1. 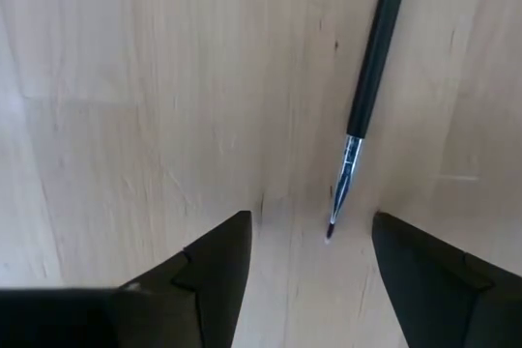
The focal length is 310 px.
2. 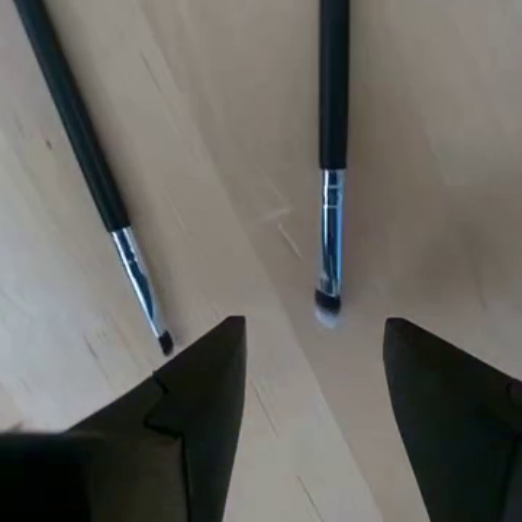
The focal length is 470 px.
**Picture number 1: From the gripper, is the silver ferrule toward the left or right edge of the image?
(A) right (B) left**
A

